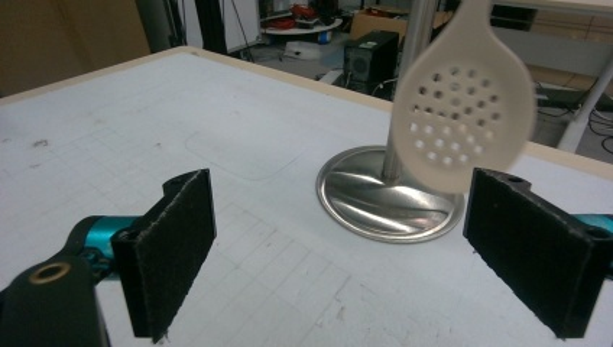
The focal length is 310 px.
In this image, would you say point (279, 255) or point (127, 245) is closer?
point (127, 245)

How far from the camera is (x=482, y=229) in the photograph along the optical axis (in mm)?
93

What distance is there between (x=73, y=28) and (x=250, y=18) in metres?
1.23

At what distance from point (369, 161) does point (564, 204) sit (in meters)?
0.19

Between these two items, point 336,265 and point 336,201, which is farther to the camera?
point 336,201

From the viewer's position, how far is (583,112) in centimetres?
148.4

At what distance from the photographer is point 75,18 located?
1590 mm

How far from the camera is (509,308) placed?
21.7 cm

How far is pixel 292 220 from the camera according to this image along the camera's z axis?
28.9 cm

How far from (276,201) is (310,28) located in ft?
9.02

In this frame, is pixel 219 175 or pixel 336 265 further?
pixel 219 175

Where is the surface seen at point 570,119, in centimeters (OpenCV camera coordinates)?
(141.7, -29.3, 166.5)

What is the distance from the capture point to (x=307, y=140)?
39.2 centimetres

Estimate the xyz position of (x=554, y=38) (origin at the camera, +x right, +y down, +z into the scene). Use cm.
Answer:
(114.9, -62.7, 143.7)

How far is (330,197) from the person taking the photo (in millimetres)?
306

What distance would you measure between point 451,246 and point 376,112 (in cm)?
24.0

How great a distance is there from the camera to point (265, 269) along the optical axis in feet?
0.81
